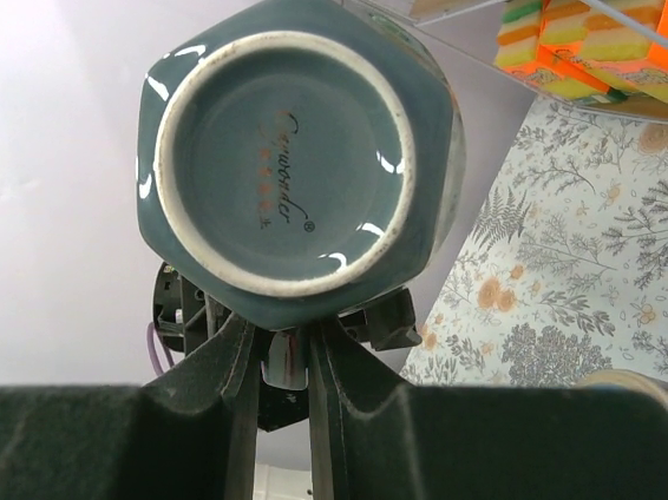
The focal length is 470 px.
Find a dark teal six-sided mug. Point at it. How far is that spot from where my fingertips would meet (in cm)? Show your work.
Where the fingertips would meet: at (286, 307), depth ≈ 14.9 cm
Dark teal six-sided mug: at (302, 157), depth ≈ 8.3 cm
Ahead = object depth - fingertip depth = 8.3 - 14.9 = -6.6 cm
Right of the fingertips ≈ 0.4 cm
Down from the fingertips ≈ -3.5 cm
Total distance = √(ahead² + right² + down²) = √((-6.6)² + 0.4² + (-3.5)²) = 7.5 cm
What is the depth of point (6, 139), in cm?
68.7
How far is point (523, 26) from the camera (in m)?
0.480
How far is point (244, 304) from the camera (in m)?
0.090
